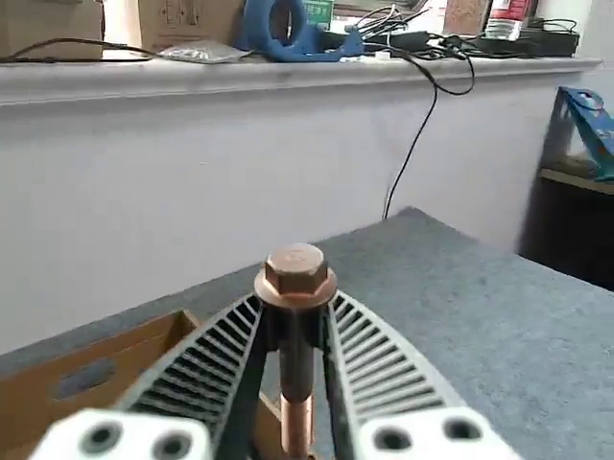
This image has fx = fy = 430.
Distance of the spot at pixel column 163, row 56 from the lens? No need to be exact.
43 centimeters
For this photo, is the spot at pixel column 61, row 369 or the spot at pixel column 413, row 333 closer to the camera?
The spot at pixel column 61, row 369
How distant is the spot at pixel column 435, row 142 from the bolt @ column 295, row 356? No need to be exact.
69 centimeters
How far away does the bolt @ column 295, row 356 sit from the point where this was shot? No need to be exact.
12 centimeters
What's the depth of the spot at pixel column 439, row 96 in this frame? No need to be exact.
71 centimeters
